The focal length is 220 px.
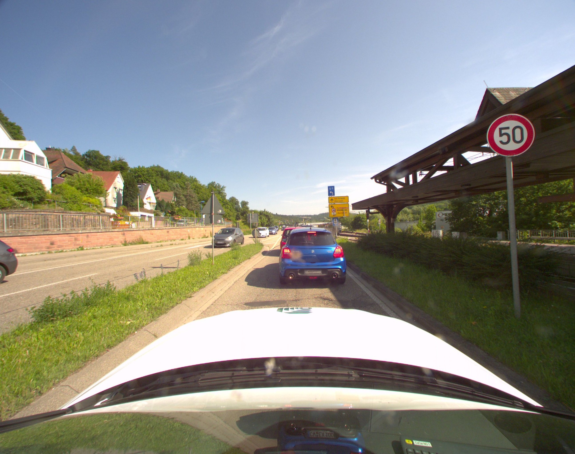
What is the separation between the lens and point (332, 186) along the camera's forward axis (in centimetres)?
1944

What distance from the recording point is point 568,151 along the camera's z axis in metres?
3.57

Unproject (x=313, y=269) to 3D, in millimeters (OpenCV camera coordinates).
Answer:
(536, 1074, 5296)

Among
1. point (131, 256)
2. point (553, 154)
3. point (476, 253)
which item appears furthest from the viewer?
point (131, 256)

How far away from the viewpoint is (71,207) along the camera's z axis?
21002 millimetres

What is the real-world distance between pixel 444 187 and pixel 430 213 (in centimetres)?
6574

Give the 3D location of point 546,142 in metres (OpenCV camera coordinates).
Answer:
(4.44, -1.44, 3.76)

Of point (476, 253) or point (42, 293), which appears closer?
point (476, 253)

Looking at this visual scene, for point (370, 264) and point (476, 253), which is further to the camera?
point (370, 264)

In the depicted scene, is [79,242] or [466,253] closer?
[466,253]

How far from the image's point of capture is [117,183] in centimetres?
5282

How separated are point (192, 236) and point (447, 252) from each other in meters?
26.1

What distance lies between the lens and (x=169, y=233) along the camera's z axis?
876 inches

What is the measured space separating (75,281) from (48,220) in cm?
1829

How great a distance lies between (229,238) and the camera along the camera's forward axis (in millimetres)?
16141

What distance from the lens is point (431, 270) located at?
19.7ft

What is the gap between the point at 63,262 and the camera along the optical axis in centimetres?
998

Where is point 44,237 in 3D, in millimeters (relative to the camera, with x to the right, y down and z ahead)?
(-14305, 688, 12473)

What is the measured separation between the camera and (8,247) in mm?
6230

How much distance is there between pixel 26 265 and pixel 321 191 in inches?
670

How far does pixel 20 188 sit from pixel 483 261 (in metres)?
28.0

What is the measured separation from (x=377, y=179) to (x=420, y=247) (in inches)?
288

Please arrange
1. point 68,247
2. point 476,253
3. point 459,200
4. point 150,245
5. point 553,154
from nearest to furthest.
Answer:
point 553,154
point 476,253
point 68,247
point 150,245
point 459,200
